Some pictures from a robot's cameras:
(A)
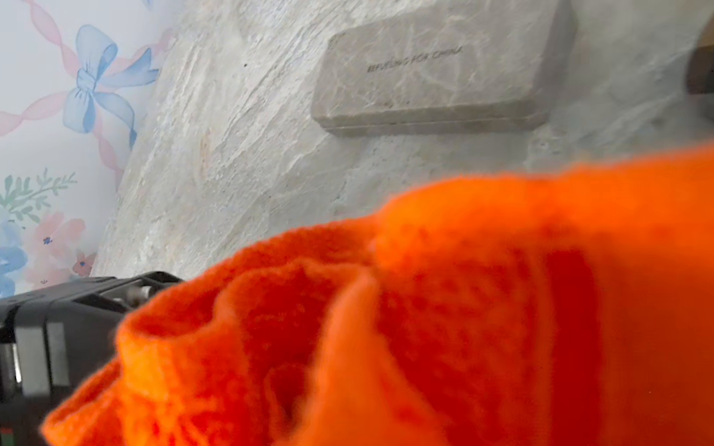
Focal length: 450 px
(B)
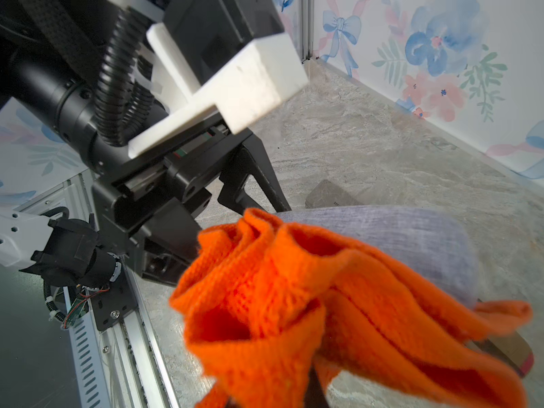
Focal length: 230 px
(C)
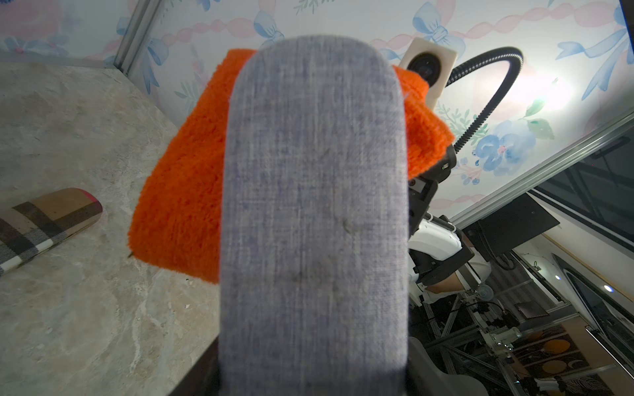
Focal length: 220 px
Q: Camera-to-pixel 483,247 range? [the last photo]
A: ~0.737 m
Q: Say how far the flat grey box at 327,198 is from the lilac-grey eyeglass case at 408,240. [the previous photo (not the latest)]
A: ~0.353 m
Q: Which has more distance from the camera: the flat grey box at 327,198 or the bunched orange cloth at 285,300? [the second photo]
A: The flat grey box
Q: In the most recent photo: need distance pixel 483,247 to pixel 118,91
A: ~1.155 m
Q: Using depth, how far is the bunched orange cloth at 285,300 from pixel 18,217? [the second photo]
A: ~0.426 m
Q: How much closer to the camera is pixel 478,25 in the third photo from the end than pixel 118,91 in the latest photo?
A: 0.267 m
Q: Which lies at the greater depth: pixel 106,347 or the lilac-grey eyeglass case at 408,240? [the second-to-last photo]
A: Pixel 106,347
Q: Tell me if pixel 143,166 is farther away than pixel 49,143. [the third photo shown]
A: Yes
